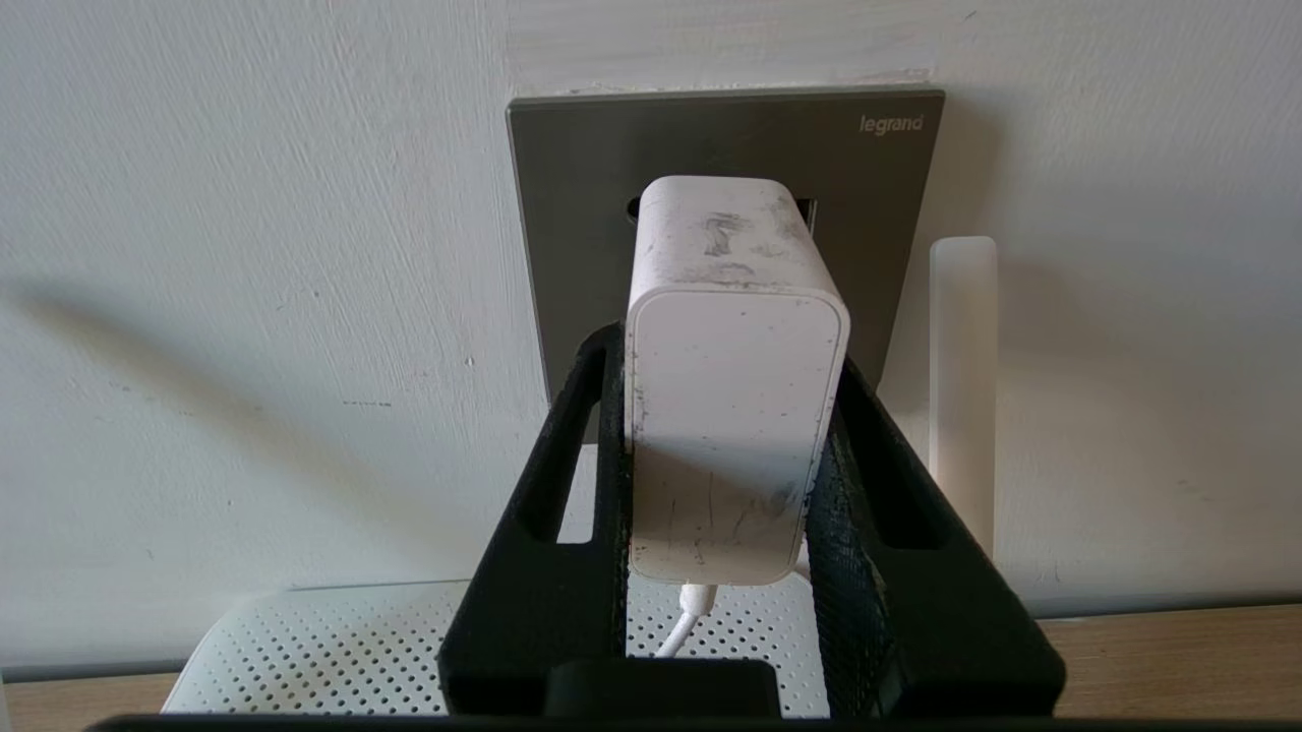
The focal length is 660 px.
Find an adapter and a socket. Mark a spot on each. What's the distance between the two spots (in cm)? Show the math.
Adapter: at (734, 407), depth ≈ 9.6 cm
Socket: at (569, 204), depth ≈ 14.4 cm
Gap in the image plane ≈ 5.2 cm
Depth gap = 14.4 − 9.6 = 4.8 cm
Total distance = √(gap in the image plane² + depth gap²) = √(5.2² + 4.8²) = 7.1 cm
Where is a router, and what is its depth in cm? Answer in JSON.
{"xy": [335, 650], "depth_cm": 21.4}
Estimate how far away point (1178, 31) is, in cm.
13.6
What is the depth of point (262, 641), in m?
0.217
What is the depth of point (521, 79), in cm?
13.7
